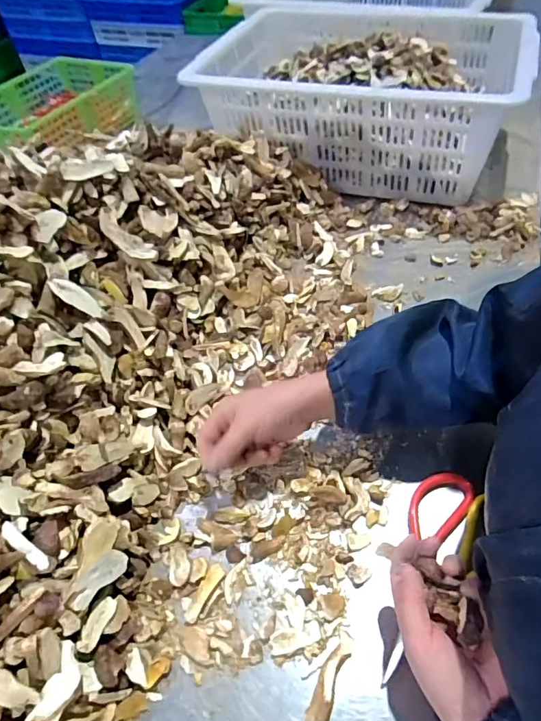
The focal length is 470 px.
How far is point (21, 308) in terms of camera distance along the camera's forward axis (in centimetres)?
48.2

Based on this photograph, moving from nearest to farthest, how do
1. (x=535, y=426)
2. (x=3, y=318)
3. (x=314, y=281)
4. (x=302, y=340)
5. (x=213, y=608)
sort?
(x=535, y=426) < (x=213, y=608) < (x=3, y=318) < (x=302, y=340) < (x=314, y=281)

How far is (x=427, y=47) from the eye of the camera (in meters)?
0.844

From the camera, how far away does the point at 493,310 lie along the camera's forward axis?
0.409 m

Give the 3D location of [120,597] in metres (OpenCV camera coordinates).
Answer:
(-0.129, 0.208, 0.405)

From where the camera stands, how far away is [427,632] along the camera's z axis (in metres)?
0.312

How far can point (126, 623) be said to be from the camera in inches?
15.55

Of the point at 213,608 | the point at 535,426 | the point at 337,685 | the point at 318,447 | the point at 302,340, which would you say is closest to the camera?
the point at 535,426

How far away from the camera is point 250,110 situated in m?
0.791

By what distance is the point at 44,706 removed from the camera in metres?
0.328

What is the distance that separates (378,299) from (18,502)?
0.495 metres

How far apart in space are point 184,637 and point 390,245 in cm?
61.2

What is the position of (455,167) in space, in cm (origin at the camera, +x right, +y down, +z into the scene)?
(29.7, -30.4, 74.5)

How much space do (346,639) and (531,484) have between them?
0.229 m

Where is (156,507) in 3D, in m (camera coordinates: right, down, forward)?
(-0.114, 0.152, 0.479)

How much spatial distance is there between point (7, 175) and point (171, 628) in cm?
50.9

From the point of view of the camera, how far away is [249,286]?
661 millimetres

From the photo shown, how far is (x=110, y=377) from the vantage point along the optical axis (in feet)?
1.686

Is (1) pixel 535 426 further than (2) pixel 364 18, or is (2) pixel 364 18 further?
(2) pixel 364 18

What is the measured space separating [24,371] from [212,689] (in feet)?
1.043

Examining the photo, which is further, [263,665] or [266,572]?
[266,572]

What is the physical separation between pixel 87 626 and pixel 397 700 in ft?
0.886

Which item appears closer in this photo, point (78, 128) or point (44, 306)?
point (44, 306)
